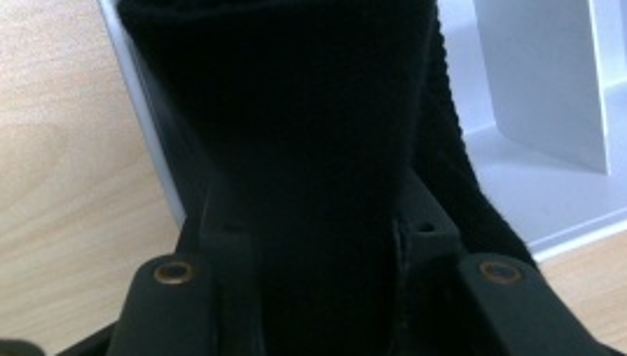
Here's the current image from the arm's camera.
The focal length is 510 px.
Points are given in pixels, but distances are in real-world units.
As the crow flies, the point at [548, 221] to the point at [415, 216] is 8.2 cm.
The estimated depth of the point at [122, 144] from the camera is 17.5 cm.
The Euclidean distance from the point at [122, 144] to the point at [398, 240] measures 12.6 cm.
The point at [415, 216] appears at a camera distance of 8.4 cm.
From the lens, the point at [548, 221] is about 15.0 cm away.
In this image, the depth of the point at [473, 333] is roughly 6.8 cm.
